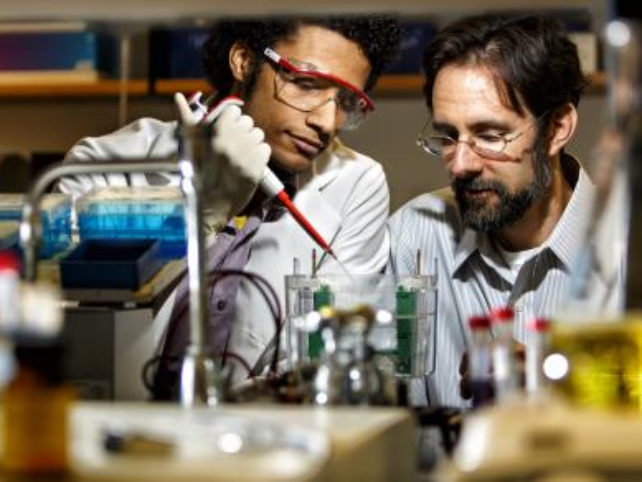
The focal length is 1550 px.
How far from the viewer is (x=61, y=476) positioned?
1059 mm

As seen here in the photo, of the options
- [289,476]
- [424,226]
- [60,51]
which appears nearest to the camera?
[289,476]

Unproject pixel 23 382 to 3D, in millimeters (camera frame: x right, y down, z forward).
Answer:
(-202, 96, 1048)

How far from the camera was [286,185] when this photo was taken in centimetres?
275

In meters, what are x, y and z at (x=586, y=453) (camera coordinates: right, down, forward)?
(0.17, 0.13, 0.99)

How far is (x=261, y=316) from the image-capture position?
2539 millimetres

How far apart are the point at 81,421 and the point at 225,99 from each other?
160cm

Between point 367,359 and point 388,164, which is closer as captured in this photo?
point 367,359

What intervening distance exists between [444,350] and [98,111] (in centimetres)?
123

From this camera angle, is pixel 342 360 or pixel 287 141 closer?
pixel 342 360

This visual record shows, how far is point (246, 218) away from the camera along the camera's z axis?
266 centimetres

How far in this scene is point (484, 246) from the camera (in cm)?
301

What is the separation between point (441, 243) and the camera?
3.04 m

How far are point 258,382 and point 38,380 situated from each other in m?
0.93

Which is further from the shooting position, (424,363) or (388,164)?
(388,164)

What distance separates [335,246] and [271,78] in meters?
0.32

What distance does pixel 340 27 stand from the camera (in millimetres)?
2780

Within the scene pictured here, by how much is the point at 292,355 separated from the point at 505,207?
94 centimetres

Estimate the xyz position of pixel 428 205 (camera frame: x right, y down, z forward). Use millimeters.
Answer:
(214, -71, 3095)

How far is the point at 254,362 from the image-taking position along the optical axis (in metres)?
2.49

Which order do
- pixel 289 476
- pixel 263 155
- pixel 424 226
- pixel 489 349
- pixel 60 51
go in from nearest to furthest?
pixel 289 476
pixel 489 349
pixel 263 155
pixel 424 226
pixel 60 51

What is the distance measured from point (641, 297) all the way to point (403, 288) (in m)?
0.91

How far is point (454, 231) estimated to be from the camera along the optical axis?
3.07 m
